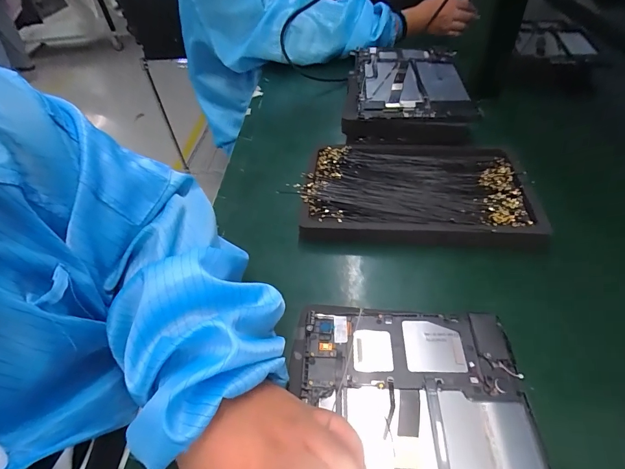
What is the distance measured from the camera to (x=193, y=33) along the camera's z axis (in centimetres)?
74.5

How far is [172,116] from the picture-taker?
149.1 centimetres

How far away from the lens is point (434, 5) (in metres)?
0.689

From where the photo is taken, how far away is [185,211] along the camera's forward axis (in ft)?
0.914

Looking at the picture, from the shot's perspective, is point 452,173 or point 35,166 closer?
point 35,166

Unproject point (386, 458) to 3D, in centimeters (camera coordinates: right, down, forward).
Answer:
(4.6, 13.8, 22.3)

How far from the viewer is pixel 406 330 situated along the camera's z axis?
281 millimetres

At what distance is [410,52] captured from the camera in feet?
2.001

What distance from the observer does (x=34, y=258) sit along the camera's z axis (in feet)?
0.665

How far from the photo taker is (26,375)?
0.652 feet

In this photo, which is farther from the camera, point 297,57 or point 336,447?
point 297,57

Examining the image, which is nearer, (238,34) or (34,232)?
(34,232)

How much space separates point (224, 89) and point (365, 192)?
0.560 metres

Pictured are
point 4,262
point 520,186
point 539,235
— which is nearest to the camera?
point 4,262

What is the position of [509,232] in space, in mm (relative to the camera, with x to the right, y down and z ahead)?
(192, -2, 353)

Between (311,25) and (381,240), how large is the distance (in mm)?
477

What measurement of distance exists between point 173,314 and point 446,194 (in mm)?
309

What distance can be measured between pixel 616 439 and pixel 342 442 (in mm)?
188

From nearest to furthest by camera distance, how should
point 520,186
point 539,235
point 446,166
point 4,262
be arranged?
point 4,262, point 539,235, point 520,186, point 446,166

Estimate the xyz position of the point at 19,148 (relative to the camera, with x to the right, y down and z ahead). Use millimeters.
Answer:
(-158, -46, 196)

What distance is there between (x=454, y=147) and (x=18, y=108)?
0.427 metres

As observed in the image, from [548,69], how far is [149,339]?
728 millimetres

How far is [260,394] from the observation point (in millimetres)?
218
